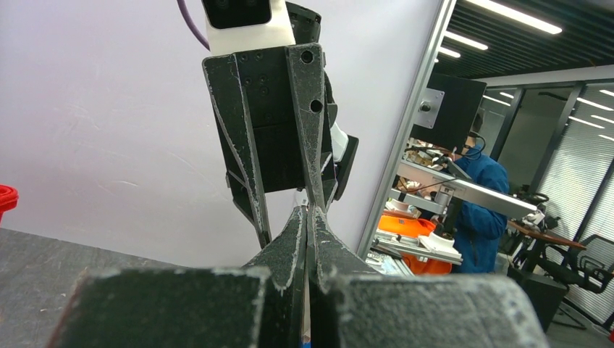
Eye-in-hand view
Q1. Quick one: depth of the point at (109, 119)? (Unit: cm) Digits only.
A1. 77.5

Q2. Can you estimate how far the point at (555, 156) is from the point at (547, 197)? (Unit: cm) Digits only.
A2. 61.3

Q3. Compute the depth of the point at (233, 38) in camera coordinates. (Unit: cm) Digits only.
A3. 20.7

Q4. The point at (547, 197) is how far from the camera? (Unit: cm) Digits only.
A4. 404.4

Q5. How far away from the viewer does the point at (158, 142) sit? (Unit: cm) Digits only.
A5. 79.6

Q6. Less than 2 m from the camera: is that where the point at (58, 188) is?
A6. yes

